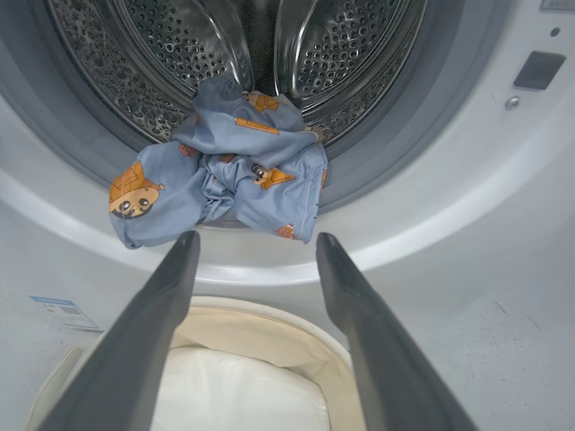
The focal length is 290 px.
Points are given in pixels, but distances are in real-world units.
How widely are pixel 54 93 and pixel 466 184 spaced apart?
1.105ft

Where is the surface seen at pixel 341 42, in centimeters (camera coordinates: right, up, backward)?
(8.9, 28.6, -47.8)

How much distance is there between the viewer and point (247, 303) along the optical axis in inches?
13.60

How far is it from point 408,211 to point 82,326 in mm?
513

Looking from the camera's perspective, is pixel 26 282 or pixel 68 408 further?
pixel 26 282

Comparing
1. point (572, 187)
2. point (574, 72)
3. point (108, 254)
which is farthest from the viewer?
point (108, 254)

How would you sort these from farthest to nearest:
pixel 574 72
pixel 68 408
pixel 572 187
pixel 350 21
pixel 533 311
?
pixel 533 311 > pixel 350 21 > pixel 572 187 > pixel 574 72 > pixel 68 408

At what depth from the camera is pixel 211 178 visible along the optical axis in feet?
0.897

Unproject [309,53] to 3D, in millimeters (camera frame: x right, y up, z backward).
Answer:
(37, 276, -491)

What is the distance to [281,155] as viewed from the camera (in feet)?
0.863

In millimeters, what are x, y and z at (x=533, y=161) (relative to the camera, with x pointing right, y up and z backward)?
(178, 39, -217)

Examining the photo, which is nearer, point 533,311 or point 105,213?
point 105,213

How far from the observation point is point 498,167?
229mm

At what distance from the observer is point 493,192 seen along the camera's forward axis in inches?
9.48

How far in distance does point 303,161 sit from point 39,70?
0.714 ft

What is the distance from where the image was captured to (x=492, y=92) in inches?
7.61

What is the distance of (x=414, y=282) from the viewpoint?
33.0 centimetres

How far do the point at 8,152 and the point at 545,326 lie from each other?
34.90 inches

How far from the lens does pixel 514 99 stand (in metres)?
0.195

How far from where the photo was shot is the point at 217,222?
287mm

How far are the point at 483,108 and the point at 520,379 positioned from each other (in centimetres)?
55.6

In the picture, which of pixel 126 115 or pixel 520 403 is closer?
pixel 126 115

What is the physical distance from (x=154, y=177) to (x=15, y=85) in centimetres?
11.2
